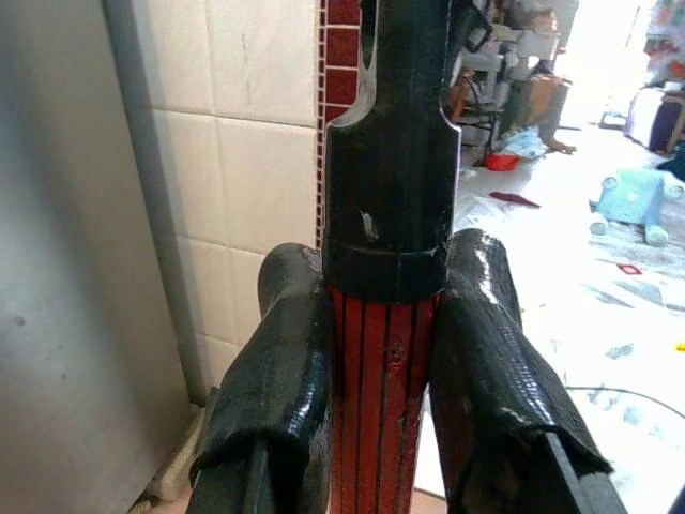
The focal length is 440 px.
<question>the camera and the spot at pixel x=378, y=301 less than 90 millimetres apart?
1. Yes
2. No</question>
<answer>1</answer>
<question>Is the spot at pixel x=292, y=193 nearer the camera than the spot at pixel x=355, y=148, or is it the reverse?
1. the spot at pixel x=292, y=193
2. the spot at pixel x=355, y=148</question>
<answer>2</answer>
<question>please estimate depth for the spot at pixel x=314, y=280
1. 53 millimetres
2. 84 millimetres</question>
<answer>2</answer>
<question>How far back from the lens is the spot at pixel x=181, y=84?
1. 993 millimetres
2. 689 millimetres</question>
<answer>2</answer>
